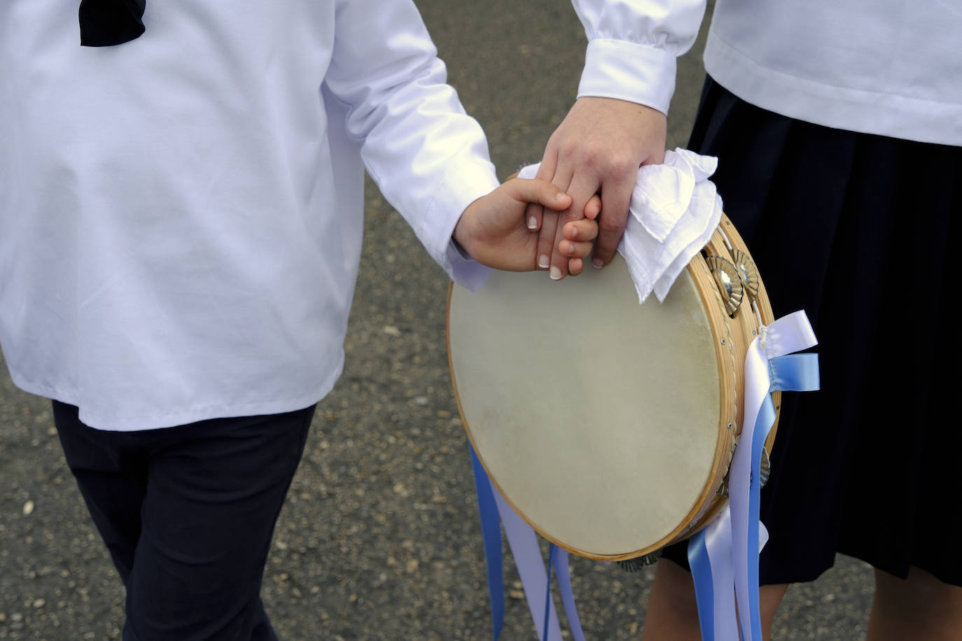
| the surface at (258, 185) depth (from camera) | 39.7 in |
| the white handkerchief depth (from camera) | 38.3 in |
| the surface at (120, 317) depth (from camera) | 39.2 in |
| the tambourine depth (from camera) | 42.6 in |
